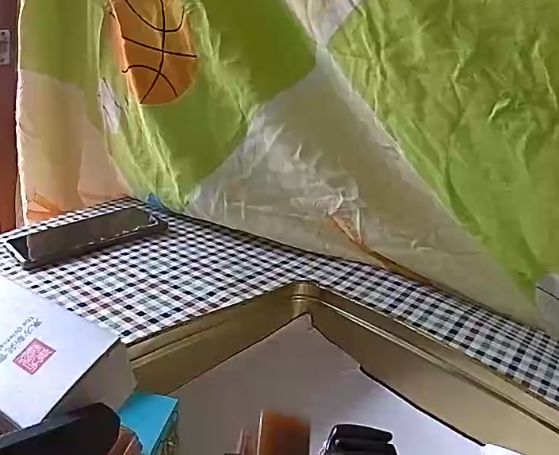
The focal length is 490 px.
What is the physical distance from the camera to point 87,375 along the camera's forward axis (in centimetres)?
12.4

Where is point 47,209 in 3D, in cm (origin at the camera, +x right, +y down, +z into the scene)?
(-31.6, -3.8, 61.9)

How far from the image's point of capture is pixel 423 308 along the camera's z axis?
38.9cm

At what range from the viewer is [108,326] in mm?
319

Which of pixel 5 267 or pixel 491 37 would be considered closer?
pixel 491 37

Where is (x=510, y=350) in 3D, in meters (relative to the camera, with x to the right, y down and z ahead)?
(0.178, 0.087, 0.337)

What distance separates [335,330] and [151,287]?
16.3 cm

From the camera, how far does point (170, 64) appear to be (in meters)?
0.473

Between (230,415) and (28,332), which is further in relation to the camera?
(230,415)

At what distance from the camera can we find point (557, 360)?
13.02 inches

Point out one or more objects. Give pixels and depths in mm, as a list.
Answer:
- teal block [155,439]: 177 mm
- tray [447,363]: 246 mm

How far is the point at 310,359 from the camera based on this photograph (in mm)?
280

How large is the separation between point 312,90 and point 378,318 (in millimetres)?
231

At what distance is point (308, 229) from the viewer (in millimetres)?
462

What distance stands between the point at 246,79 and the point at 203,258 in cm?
17.2

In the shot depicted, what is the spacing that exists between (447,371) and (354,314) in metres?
0.066

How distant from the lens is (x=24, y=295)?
147 mm

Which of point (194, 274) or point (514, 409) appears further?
point (194, 274)
